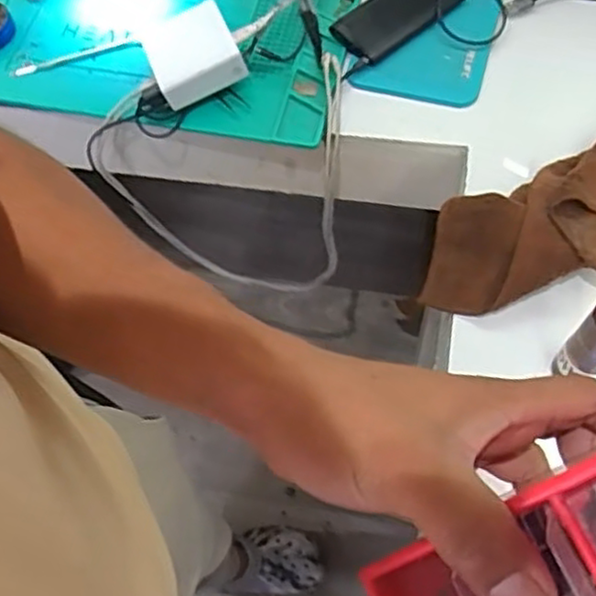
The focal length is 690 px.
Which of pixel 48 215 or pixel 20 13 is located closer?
pixel 48 215

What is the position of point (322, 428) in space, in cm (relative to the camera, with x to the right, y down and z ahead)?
(0.9, 4.6, 23.8)

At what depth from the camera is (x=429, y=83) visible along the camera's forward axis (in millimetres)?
694

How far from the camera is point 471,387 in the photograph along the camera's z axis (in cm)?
25.5

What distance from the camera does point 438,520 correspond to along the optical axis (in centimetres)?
20.3

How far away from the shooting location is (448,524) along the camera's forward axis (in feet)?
0.660

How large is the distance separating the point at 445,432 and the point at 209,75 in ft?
1.730

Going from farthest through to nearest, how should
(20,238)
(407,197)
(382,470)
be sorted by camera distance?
(407,197)
(20,238)
(382,470)

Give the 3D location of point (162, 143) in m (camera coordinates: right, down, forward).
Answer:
(-0.148, -0.170, 0.765)

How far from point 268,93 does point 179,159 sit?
133 millimetres

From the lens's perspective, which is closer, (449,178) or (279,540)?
(449,178)

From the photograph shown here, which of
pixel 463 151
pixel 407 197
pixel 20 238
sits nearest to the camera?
pixel 20 238

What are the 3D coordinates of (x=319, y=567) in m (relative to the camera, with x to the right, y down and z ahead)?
(0.040, 0.469, 1.189)

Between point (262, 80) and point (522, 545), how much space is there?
61.2cm

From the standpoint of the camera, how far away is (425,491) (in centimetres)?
20.8

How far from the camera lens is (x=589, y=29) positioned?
2.410ft

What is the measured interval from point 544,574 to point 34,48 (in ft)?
2.465

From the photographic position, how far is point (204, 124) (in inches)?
27.28

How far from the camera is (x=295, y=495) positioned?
129.3cm

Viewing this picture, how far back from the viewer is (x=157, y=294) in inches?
11.47

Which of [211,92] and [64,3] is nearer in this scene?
[211,92]

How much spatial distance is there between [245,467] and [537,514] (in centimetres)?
115.4

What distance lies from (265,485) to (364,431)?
1.116 metres
